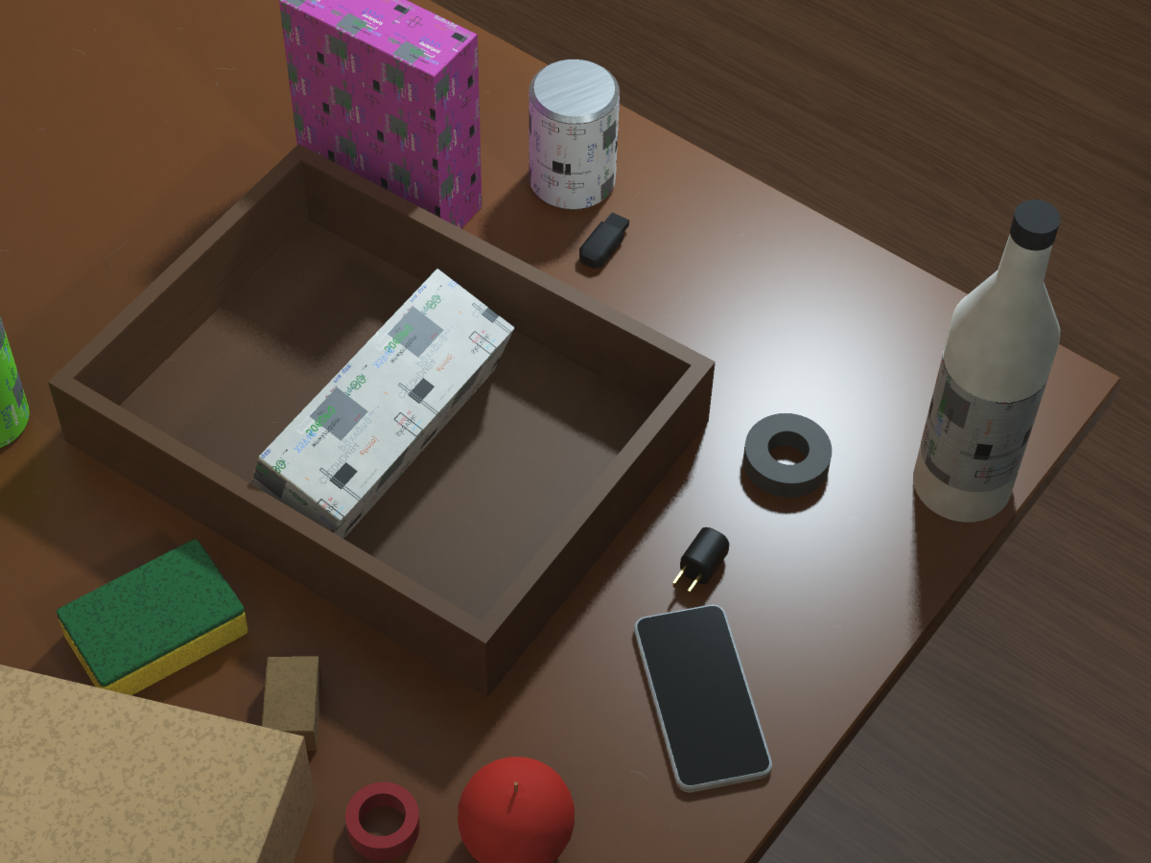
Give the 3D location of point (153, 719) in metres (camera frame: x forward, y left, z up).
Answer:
(1.388, 0.277, -0.189)

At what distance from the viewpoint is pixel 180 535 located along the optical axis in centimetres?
158.7

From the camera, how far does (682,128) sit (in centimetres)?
303.4

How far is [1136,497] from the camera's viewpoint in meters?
2.660

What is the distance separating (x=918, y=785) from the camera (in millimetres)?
2414

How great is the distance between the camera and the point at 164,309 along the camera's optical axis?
164.5cm

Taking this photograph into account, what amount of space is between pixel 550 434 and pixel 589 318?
9.5 centimetres

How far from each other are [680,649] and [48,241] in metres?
0.647

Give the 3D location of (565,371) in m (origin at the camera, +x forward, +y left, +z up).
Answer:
(1.683, 0.008, 0.048)

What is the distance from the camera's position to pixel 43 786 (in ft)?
4.454

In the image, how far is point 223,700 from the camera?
59.19 inches

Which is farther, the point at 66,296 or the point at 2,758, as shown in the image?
the point at 66,296

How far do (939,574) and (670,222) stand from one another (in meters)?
0.399

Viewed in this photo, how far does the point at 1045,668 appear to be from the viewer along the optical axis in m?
2.509

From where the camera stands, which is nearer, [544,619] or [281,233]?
[544,619]

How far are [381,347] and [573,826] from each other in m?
0.397

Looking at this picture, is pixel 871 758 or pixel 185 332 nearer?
pixel 185 332

